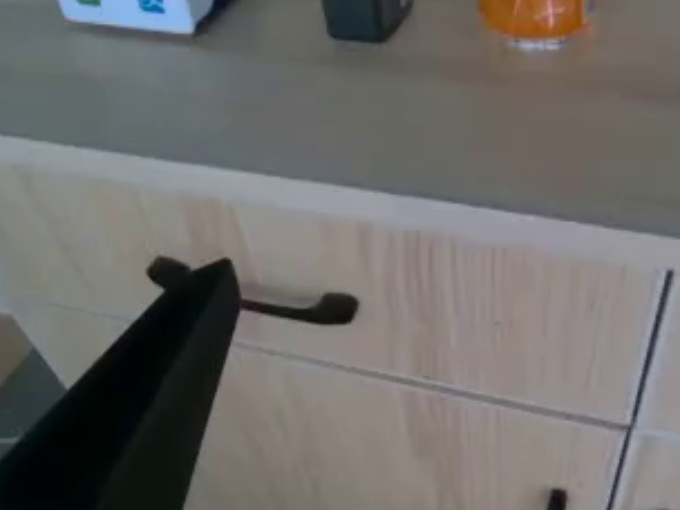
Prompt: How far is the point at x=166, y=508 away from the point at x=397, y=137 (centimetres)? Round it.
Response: Approximately 31 centimetres

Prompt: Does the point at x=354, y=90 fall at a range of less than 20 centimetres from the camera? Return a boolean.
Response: False

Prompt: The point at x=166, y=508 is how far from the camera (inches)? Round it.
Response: Approximately 4 inches

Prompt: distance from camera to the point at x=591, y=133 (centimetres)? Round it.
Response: Approximately 36 centimetres

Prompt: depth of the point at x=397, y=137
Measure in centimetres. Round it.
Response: Approximately 39 centimetres

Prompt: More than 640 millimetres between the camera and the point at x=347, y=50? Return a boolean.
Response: False

